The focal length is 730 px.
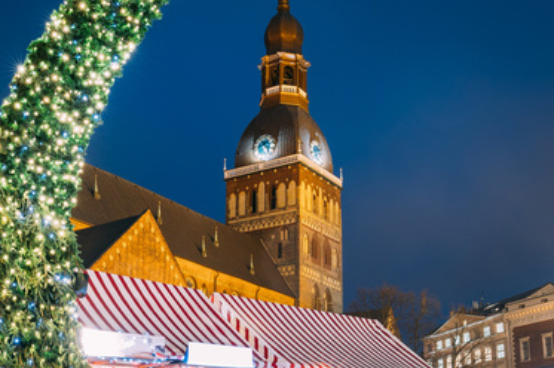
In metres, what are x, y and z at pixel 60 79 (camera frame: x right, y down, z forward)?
(-2.19, -1.06, 7.36)

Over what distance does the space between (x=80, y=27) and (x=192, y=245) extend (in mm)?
41309

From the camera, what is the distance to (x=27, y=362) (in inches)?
264

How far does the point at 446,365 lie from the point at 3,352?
220ft

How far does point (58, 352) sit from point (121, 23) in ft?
11.3

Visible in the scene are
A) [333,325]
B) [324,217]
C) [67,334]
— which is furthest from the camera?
[324,217]

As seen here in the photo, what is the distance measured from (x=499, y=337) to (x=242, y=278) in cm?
1879

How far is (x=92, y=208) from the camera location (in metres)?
40.7

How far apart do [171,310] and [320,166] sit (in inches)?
1899

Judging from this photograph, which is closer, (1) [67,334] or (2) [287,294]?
(1) [67,334]

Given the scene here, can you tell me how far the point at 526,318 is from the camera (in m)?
44.5

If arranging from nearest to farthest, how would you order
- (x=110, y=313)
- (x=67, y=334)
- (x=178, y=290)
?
1. (x=67, y=334)
2. (x=110, y=313)
3. (x=178, y=290)

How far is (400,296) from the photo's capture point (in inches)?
2332

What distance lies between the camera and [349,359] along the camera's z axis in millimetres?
16409

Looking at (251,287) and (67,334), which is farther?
(251,287)

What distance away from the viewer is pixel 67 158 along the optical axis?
24.6ft

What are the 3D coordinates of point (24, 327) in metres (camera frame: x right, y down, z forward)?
(-2.38, 1.35, 6.73)

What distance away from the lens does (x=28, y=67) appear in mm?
7374

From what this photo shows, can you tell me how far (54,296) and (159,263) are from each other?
2568 cm

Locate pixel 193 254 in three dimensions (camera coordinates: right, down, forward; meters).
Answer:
(-5.38, 4.56, 47.00)

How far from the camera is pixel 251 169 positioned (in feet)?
203

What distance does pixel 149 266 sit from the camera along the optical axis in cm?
3170

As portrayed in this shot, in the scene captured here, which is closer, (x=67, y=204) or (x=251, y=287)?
(x=67, y=204)
